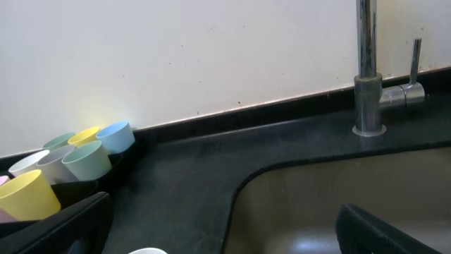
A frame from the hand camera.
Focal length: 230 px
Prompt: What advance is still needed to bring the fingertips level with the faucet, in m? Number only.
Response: 0.270

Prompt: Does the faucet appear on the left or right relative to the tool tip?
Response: right

